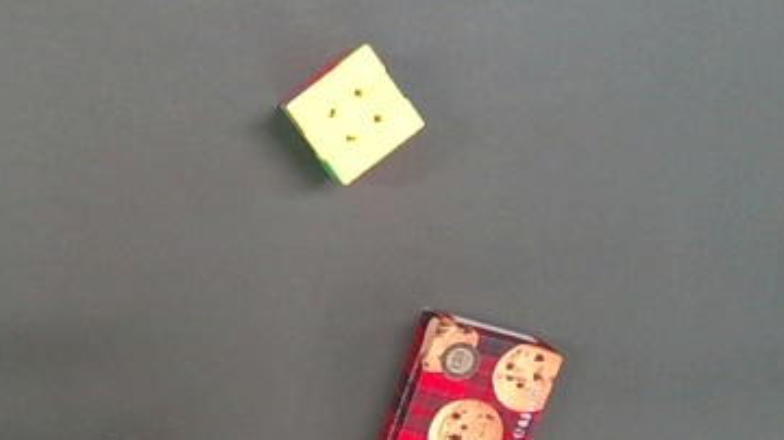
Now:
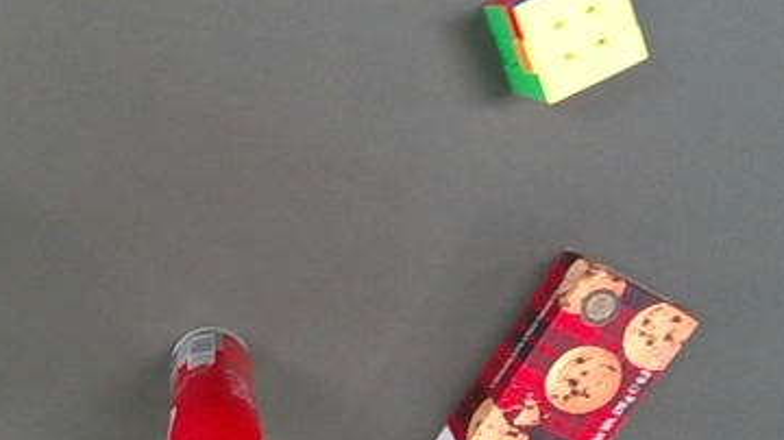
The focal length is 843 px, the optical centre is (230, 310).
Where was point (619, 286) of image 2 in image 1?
[472, 337]
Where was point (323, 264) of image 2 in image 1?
[194, 368]
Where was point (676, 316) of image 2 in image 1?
[538, 355]
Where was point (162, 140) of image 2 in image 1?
[15, 284]
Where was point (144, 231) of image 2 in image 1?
[19, 370]
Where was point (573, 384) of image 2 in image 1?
[456, 439]
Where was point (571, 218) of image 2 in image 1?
[421, 280]
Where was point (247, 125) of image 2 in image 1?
[89, 255]
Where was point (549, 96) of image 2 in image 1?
[343, 177]
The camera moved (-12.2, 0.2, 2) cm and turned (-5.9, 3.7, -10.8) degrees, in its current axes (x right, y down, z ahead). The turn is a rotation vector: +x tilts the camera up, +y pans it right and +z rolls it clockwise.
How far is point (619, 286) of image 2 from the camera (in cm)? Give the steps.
Same point in image 1: (472, 337)
Lens distortion: small
Corrected for the turn = (472, 337) rotated by (5.9, -3.7, 10.8) degrees = (413, 290)
Disparity in x = 413 - 619 = -206 px
Pixels from centre = 413 - 230 = 183 px
Depth = (focal length · move right - pixels from centre · move ahead) / disparity = (843 · (-12.2) - 183 · 2) / (-206) = (-10284.6 - 366) / (-206) = -10650.6 / (-206) = 51.7 cm
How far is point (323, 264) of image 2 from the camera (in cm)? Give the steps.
Same point in image 1: (194, 368)
Lens distortion: small
Corrected for the turn = (194, 368) rotated by (5.9, -3.7, 10.8) degrees = (137, 269)
Disparity in x = 137 - 323 = -186 px
Pixels from centre = 137 - 230 = -93 px
Depth = (focal length · move right - pixels from centre · move ahead) / disparity = (843 · (-12.2) - (-93) · 2) / (-186) = (-10284.6 - (-186)) / (-186) = -10098.6 / (-186) = 54.3 cm
